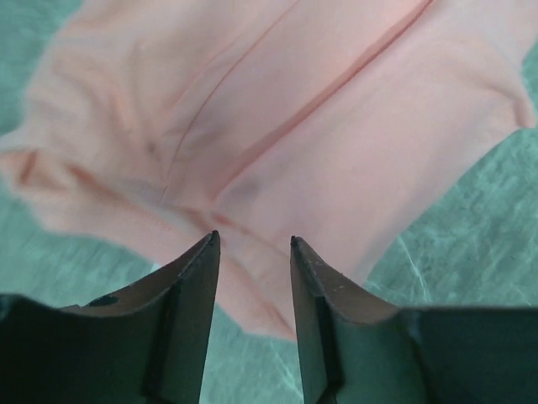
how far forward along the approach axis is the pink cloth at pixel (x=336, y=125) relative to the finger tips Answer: 9.1 cm more.
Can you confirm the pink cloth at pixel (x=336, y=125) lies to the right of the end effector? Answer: yes
